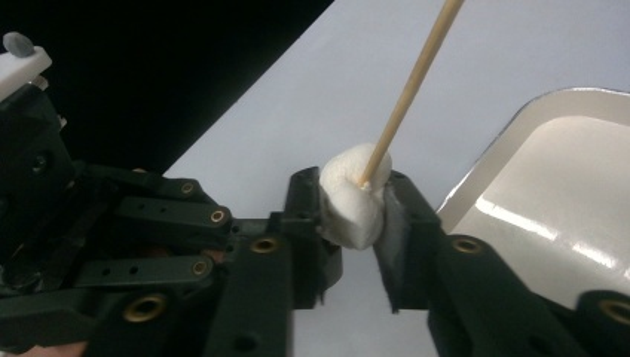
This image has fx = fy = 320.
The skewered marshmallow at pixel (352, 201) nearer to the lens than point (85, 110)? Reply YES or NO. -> YES
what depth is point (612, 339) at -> 5.1 cm
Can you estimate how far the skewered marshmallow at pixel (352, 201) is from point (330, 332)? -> 14.5 cm
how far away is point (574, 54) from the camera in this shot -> 22.5 cm
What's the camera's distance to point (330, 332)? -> 20.4 cm
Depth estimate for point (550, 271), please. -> 16.3 cm
